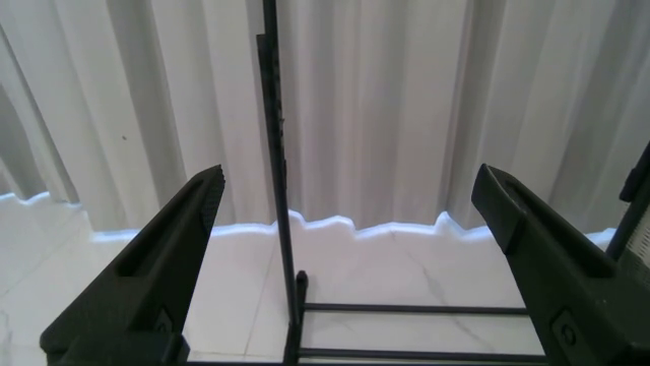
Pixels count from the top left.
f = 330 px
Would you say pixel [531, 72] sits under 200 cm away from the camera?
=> yes
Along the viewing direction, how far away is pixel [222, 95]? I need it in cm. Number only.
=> 105.3
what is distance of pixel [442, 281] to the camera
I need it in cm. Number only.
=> 104.6
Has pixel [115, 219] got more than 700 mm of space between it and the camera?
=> yes
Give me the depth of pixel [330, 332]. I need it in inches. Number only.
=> 35.4
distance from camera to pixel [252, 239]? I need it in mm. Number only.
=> 1211
